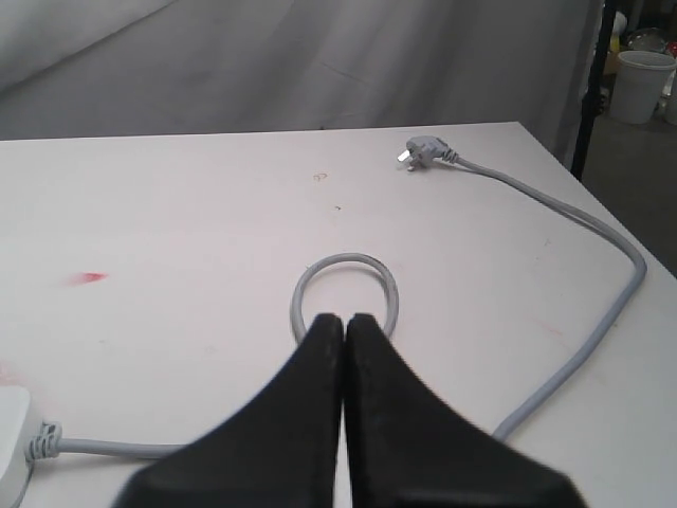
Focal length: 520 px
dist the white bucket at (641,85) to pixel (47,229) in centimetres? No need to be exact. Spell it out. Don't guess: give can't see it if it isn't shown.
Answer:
two hundred ninety-four centimetres
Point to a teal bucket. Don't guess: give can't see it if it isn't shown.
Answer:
can't see it
